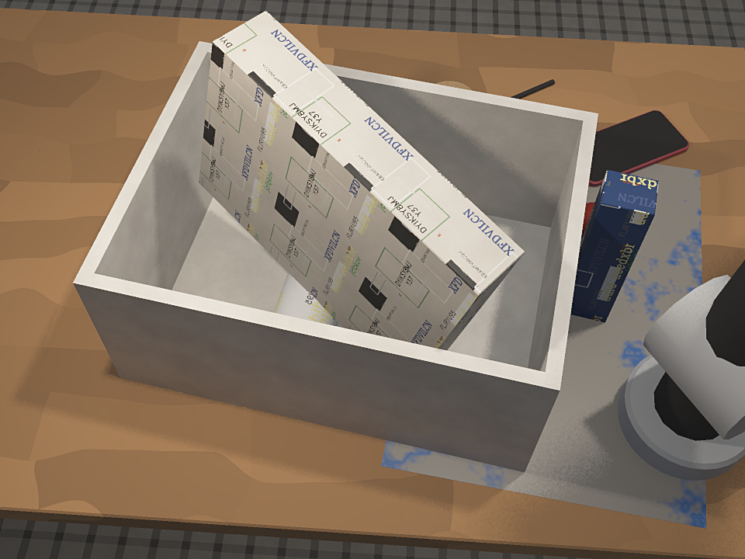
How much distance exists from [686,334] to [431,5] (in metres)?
1.87

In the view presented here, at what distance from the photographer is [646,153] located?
3.328 ft

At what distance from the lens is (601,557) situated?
0.78m

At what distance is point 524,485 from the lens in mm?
798

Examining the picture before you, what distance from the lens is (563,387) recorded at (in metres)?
0.85

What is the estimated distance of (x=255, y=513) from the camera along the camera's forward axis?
0.78 m

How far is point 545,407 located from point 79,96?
0.70 metres

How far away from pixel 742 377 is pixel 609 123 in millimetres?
459

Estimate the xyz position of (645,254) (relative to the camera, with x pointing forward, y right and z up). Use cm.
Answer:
(94.4, 29.6, 2.7)

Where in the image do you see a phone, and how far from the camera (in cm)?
(635, 145), 102.1 cm

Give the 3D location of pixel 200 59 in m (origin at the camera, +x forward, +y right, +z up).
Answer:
(0.859, -0.170, 0.218)

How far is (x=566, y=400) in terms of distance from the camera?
846mm

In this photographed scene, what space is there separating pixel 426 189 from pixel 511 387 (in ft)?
0.55

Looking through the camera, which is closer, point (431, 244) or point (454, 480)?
point (431, 244)

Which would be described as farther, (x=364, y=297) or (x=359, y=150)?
(x=364, y=297)

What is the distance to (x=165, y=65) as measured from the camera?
1097 mm

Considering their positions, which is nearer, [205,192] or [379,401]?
[379,401]

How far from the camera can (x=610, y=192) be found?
757mm
